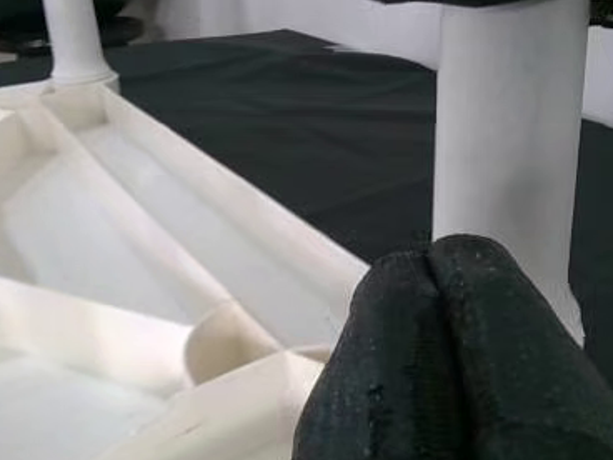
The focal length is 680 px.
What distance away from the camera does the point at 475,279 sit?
75 mm

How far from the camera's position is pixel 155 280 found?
0.287 m

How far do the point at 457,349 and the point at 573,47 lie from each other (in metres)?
0.096

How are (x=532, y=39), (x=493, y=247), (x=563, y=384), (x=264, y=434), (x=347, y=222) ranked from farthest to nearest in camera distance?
1. (x=347, y=222)
2. (x=264, y=434)
3. (x=532, y=39)
4. (x=493, y=247)
5. (x=563, y=384)

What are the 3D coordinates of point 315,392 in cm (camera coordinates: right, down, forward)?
(0.1, 1.7, 7.2)

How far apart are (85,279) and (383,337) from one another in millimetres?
250

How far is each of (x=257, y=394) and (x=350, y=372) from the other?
5.27 inches

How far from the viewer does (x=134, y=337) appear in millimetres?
227

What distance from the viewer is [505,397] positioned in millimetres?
60

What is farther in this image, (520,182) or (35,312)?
(35,312)

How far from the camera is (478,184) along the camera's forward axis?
158 millimetres

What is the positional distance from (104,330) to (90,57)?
0.338m

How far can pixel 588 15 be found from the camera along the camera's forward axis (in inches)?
5.46

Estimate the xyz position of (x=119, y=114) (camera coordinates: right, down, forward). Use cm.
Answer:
(-12.6, -7.9, 47.5)

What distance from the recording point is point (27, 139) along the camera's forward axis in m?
0.459

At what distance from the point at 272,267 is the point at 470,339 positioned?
0.730 ft

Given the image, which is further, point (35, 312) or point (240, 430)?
point (35, 312)

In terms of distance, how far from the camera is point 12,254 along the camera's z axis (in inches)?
12.71

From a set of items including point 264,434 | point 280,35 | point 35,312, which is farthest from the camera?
point 280,35

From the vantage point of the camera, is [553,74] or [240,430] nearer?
[553,74]

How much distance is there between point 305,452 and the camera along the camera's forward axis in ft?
0.214

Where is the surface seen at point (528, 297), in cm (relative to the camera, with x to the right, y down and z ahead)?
(2.4, 0.7, 7.2)
